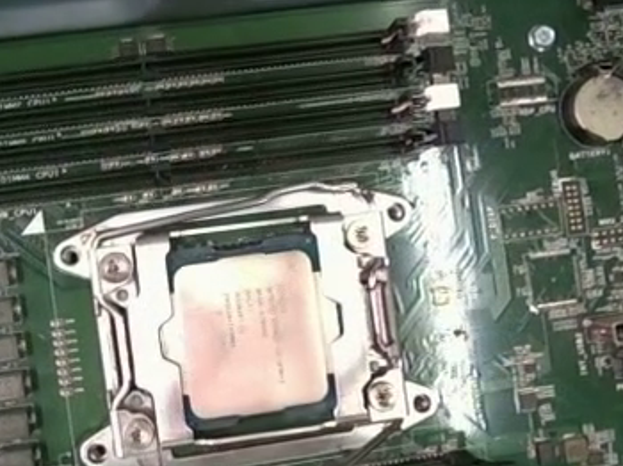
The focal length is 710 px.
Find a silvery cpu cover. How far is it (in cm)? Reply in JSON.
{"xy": [136, 347], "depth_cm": 19.5}
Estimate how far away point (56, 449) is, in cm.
19.7
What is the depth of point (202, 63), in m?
0.201
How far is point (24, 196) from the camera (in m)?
0.197
